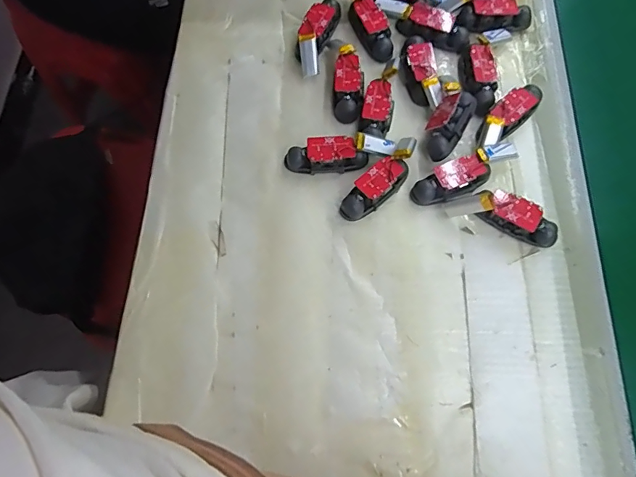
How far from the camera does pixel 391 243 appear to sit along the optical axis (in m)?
0.329

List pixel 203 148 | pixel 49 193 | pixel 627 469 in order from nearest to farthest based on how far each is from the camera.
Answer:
pixel 627 469 < pixel 203 148 < pixel 49 193

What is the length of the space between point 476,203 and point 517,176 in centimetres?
6.0

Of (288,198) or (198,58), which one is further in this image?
(198,58)

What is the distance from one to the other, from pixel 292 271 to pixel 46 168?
1.705ft

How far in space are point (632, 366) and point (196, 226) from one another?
71.9 cm

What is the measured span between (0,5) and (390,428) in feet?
3.645

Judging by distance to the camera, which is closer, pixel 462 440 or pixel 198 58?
pixel 462 440

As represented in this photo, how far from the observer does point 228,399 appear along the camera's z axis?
11.48 inches

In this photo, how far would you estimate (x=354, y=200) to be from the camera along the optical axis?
0.329m

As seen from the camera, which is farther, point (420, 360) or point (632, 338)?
point (632, 338)

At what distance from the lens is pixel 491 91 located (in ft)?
1.171

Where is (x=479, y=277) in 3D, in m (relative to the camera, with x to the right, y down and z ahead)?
(0.116, 0.028, 0.318)

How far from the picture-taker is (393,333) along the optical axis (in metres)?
0.305

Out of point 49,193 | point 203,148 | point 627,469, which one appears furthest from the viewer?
point 49,193

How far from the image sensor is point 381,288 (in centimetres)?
31.7

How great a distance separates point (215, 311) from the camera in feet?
1.021

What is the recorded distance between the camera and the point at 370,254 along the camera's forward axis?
32.6cm

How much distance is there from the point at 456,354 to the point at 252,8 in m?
0.341

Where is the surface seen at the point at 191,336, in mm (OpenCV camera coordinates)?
(-87, 68, 305)

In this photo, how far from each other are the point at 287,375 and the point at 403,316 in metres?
0.089

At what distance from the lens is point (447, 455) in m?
0.281

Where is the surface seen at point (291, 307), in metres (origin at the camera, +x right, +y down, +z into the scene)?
(-0.019, 0.049, 0.312)
